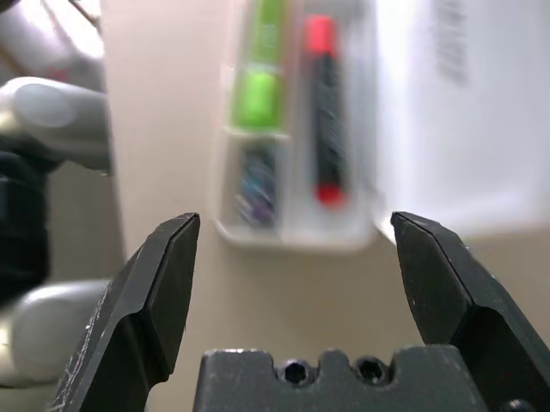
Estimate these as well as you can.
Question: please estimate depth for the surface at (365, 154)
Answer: 7.7 inches.

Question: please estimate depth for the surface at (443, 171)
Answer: 5.8 inches.

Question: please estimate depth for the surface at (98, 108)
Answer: 16.1 inches.

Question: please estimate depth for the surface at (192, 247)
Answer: 4.5 inches.

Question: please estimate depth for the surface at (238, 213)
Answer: 7.6 inches.

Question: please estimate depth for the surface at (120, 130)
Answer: 8.8 inches.

